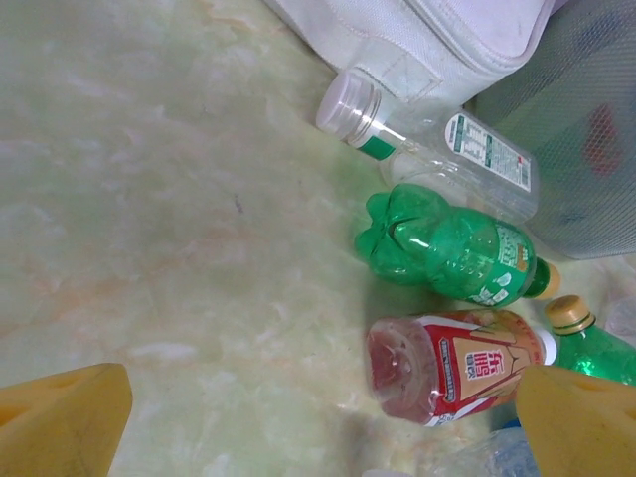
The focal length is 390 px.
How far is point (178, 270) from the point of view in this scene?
202mm

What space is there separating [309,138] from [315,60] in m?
0.07

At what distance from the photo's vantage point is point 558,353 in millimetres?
320

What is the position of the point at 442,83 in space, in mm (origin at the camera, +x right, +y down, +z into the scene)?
(82, -102, 256)

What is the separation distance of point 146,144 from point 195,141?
27 millimetres

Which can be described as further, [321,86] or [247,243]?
[321,86]

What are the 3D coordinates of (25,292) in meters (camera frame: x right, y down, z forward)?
(-0.127, 0.024, 0.168)

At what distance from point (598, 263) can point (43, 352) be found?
0.48 m

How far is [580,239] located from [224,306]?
0.29m

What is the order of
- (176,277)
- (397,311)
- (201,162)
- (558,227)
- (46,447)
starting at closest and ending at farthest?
(46,447), (176,277), (201,162), (397,311), (558,227)

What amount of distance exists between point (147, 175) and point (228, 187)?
0.143 feet

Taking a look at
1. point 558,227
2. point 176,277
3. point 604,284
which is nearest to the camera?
point 176,277

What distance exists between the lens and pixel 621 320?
1.322ft

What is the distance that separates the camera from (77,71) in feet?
0.67

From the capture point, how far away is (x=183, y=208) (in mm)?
211

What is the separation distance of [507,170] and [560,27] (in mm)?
119

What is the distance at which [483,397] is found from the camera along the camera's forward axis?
8.21 inches

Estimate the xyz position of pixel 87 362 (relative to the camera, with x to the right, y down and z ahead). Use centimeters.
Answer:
(-10.2, 5.5, 17.2)

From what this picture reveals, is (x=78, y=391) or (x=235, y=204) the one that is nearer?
(x=78, y=391)

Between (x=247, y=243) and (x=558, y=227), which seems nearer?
(x=247, y=243)

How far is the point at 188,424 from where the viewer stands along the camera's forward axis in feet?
0.61

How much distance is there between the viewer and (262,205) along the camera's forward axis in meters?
0.23

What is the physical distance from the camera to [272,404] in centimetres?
20.7
